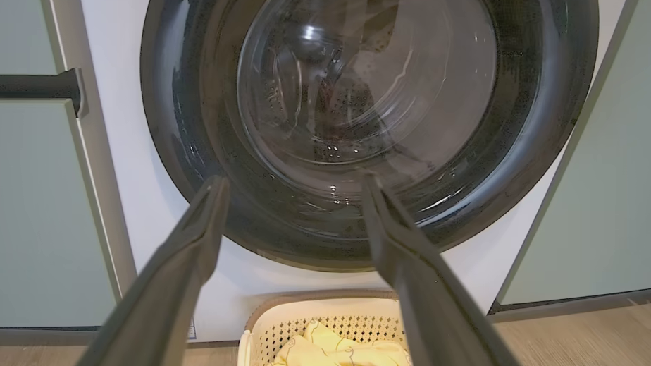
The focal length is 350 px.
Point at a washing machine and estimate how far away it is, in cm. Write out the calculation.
Position in the image: (345, 33)
Endpoints: (103, 114), (578, 114)
Size in pixels = 578 - 103 = 475 px
Physical size ≈ 52.7 cm
Distance from the camera = focal length * physical size / size in pixels = 350 * 52.7 / 475 = 38.8 cm
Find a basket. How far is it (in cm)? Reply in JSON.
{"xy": [358, 312], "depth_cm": 54.9}
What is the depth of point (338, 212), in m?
0.450
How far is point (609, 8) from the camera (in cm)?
37.0
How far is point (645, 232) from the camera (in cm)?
56.5
